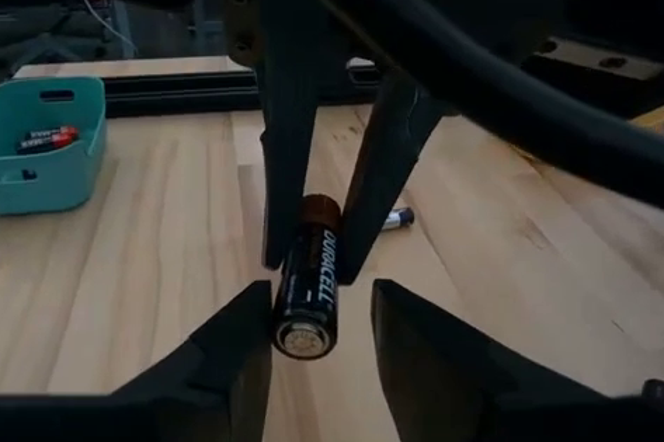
Operator: How wide should I open the fingers to get around the battery at (303, 330), in centimetres? Answer in JSON.
Robot: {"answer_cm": 1.2}
